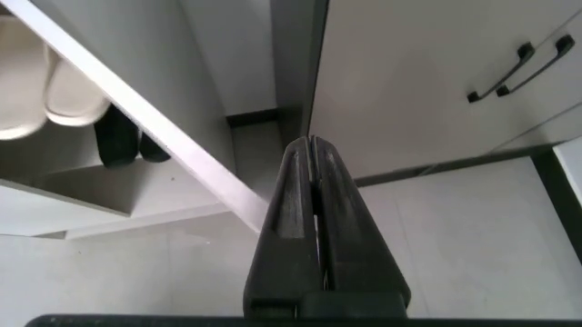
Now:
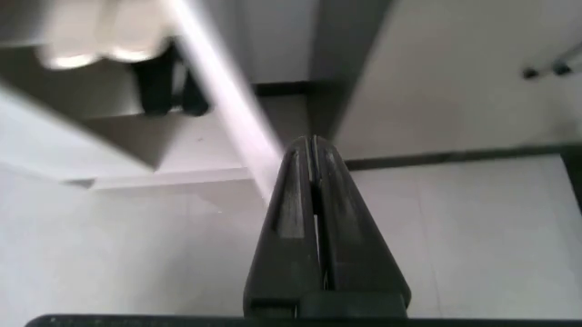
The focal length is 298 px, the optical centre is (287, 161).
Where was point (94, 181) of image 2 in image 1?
[66, 232]
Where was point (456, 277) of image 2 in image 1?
[444, 289]
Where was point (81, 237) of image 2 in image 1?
[59, 290]
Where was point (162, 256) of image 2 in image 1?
[146, 300]
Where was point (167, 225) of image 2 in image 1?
[149, 267]
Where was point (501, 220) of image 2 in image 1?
[482, 226]
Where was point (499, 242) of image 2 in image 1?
[483, 249]
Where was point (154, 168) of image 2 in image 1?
[128, 213]
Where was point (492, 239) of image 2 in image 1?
[475, 246]
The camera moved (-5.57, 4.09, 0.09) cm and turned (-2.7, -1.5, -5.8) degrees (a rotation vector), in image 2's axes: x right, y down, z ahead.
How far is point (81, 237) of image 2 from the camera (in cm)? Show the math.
Match in image 1: (59, 290)
Lens distortion: small
Without the rotation = (59, 290) rotated by (2.7, 1.5, 5.8) degrees = (64, 249)
Disparity in x = 64 - 81 = -17 px
Pixels from centre = 64 - 287 = -223 px
Depth = (focal length * move right - pixels from centre * move ahead) / disparity = (298 * (-5.57) - (-223) * 0.09) / (-17) = (-1659.86 - (-20.07)) / (-17) = -1639.79 / (-17) = 96.5 cm
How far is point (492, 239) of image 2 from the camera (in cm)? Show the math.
Match in image 1: (475, 246)
Lens distortion: small
Without the rotation = (475, 246) rotated by (2.7, 1.5, 5.8) degrees = (474, 251)
Disparity in x = 474 - 492 = -18 px
Pixels from centre = 474 - 287 = 187 px
Depth = (focal length * move right - pixels from centre * move ahead) / disparity = (298 * (-5.57) - 187 * 0.09) / (-18) = (-1659.86 - 16.83) / (-18) = -1676.69 / (-18) = 93.1 cm
